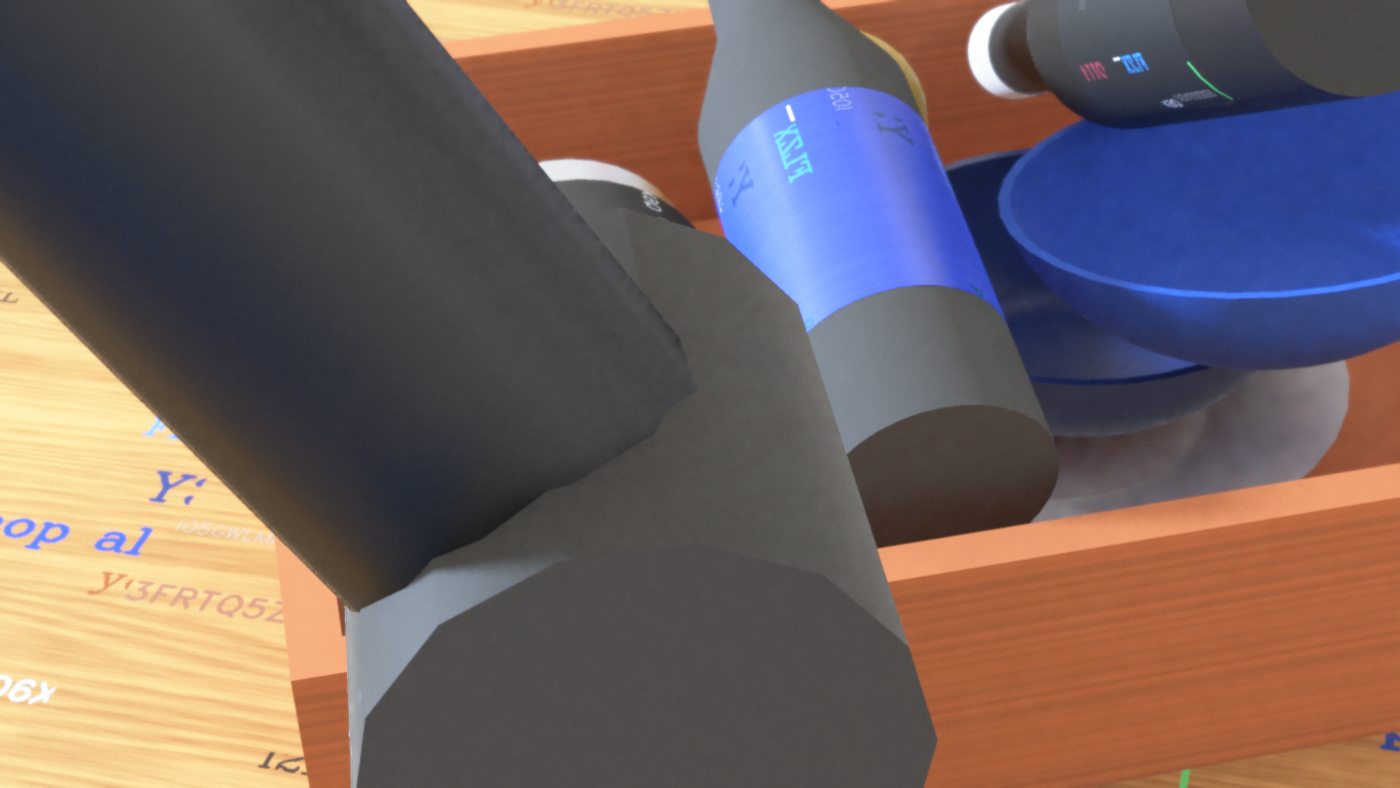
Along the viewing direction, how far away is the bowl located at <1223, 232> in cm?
roughly 73.0 cm
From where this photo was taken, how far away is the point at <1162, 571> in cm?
roughly 57.9 cm
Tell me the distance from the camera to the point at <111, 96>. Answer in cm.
roughly 29.7 cm
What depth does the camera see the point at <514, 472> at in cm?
roughly 33.8 cm
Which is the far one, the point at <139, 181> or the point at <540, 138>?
the point at <540, 138>
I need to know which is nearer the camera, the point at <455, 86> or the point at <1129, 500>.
the point at <455, 86>
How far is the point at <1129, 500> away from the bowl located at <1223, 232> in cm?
roughly 9.4 cm
